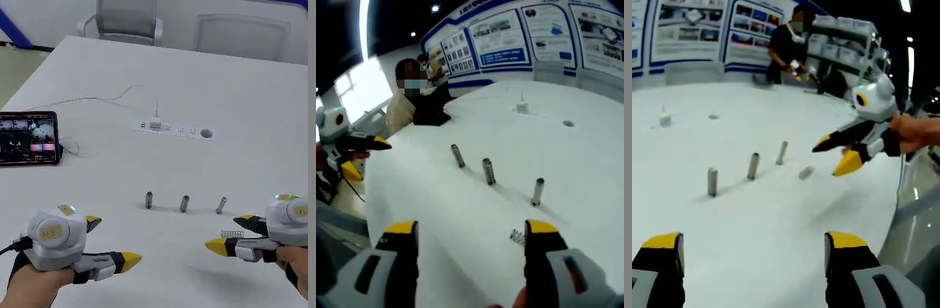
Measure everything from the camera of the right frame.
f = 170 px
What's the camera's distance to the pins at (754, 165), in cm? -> ~30.5 cm.
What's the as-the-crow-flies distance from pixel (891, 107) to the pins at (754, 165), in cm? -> ~27.5 cm.
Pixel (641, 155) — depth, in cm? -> ~26.9 cm.
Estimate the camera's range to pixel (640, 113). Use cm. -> ~41.8 cm.
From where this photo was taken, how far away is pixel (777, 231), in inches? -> ~9.4 in.
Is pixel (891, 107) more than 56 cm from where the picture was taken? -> No.
